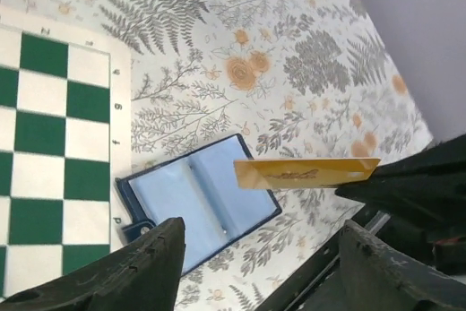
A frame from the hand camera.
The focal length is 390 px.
(1) The card holder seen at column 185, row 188 is on the left or the right of the end effector? Answer in a sentence.
Solution: I'm going with left.
(2) is the chessboard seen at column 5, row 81 left of the jaws
True or false?
Solution: true
(3) Measure the sideways offset of the tan-gold credit card from the jaws. Answer in a sentence.
Solution: That's 12 mm to the right.
(4) Estimate the camera's range to the card holder. Answer in a sentence.
Solution: That's 373 mm.
